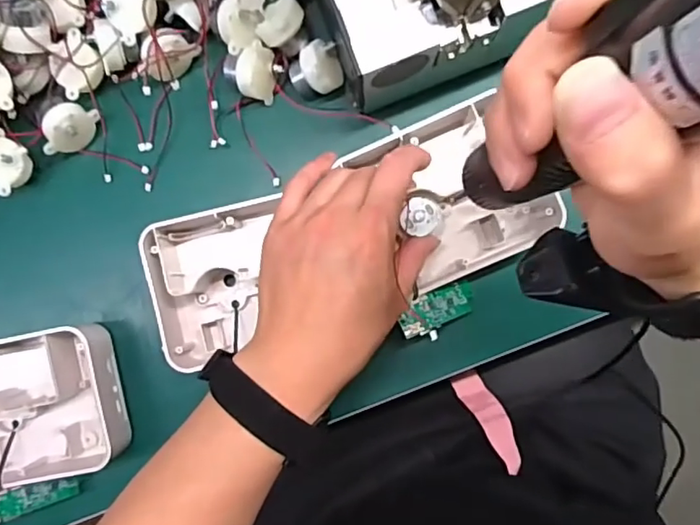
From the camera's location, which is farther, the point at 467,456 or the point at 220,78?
the point at 467,456

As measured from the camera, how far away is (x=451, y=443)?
0.502m

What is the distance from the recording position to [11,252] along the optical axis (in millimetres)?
414

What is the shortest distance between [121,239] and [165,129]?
84 mm

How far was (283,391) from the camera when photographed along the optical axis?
28.8 centimetres

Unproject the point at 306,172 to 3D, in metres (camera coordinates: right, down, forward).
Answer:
(-0.026, -0.052, 0.344)

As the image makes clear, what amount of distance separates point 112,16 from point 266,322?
0.226m

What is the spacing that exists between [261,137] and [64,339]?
0.194 meters

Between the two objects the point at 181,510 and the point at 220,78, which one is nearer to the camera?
the point at 181,510

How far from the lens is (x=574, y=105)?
0.143 metres

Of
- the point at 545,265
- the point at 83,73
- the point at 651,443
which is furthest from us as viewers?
the point at 651,443

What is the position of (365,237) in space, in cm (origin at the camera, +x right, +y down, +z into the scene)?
(0.8, -1.2, 29.3)

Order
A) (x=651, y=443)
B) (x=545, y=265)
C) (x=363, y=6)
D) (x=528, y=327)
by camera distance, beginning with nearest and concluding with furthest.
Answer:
(x=545, y=265)
(x=363, y=6)
(x=528, y=327)
(x=651, y=443)

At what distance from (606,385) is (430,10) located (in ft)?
1.267

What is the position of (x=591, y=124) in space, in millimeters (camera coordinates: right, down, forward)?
(59, -33, 144)

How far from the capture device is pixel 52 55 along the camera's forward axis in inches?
14.89

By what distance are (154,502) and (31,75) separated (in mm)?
292

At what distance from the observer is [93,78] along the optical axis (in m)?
0.385

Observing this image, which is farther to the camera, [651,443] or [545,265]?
[651,443]

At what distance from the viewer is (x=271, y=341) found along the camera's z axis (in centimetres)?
30.0

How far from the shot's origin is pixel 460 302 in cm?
38.3

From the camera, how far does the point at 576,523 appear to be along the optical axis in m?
0.421

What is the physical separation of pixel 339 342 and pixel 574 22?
181 mm
